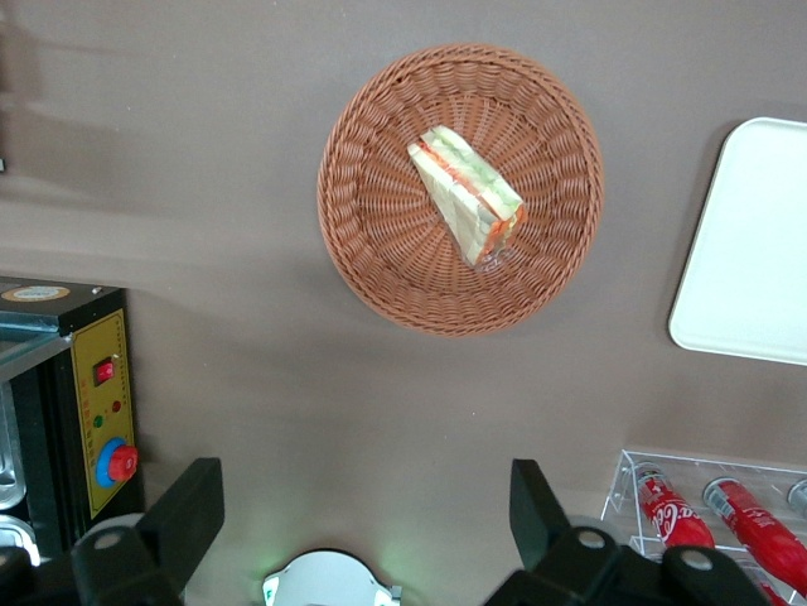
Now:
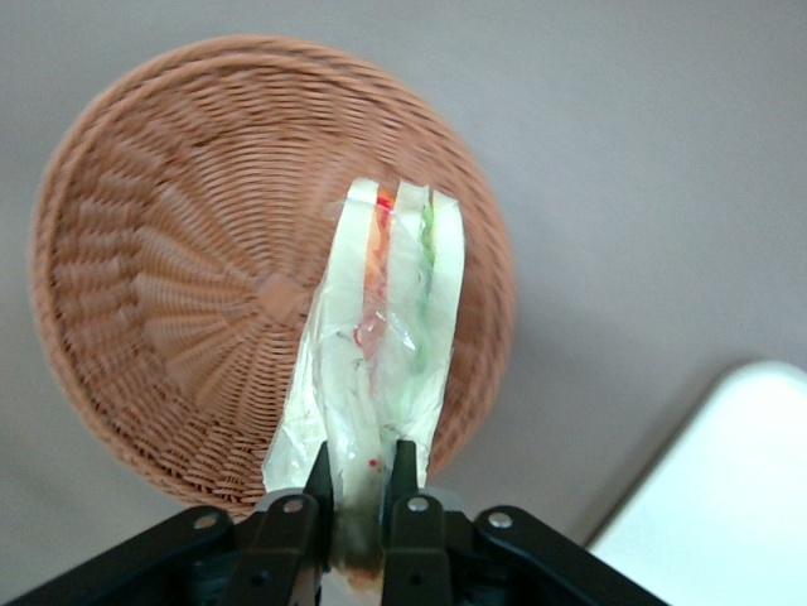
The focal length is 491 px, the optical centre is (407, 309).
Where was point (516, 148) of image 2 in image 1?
[557, 57]
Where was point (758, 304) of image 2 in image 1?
[726, 85]
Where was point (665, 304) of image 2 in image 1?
[673, 109]
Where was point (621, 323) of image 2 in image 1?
[652, 131]
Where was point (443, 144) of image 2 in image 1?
[529, 70]
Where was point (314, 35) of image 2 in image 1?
[419, 43]
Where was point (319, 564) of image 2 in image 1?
on the gripper
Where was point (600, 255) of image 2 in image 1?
[626, 97]
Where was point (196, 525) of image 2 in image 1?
on the gripper
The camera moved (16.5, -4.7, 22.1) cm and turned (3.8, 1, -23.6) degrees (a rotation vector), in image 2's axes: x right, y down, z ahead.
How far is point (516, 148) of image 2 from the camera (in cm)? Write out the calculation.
In image 1: (557, 57)
Lens distortion: small
Corrected for the turn = (557, 57) rotated by (-3.8, -1, 23.6) degrees = (623, 173)
Disparity in x = 623 - 516 = 107 px
Pixels from centre = 623 - 407 = 216 px
Depth = (focal length * move right - pixels from centre * move ahead) / disparity = (491 * 16.5 - 216 * 22.1) / 107 = (8101.5 - 4773.6) / 107 = 3327.9 / 107 = 31.1 cm
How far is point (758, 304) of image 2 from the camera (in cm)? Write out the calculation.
In image 1: (726, 85)
Lens distortion: small
Corrected for the turn = (726, 85) rotated by (-3.8, -1, 23.6) degrees = (763, 263)
Disparity in y = 263 - 304 = -41 px
Pixels from centre = 263 - 309 = -46 px
Depth = (focal length * move down - pixels from centre * move ahead) / disparity = (491 * (-4.7) - (-46) * 22.1) / (-41) = (-2307.7 - (-1016.6)) / (-41) = -1291.1 / (-41) = 31.5 cm
